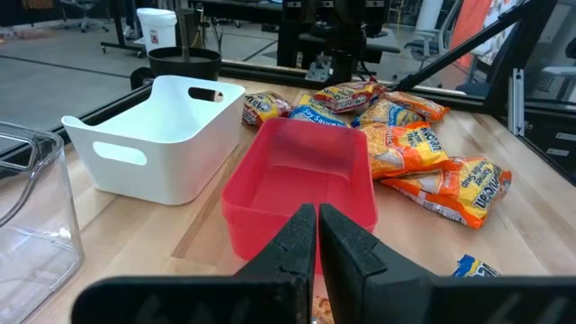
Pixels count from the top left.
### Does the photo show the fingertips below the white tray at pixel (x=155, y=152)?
Yes.

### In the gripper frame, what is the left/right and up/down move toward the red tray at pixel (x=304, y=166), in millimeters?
Right: 8 mm; down: 82 mm.

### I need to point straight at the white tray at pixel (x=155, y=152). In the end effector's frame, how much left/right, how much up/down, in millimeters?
Left: 138 mm; down: 27 mm.

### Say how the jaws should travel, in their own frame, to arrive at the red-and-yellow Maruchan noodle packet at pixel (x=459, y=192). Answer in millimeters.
Right: 181 mm; down: 86 mm; forward: 204 mm.

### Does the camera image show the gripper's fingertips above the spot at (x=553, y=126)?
No.

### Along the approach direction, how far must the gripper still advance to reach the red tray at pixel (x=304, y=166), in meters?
0.280 m.

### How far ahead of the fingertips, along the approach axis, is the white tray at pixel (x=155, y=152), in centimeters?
16.3 cm.

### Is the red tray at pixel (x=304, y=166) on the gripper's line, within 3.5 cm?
No.

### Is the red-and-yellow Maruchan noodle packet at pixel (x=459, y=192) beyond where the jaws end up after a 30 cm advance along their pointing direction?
No.

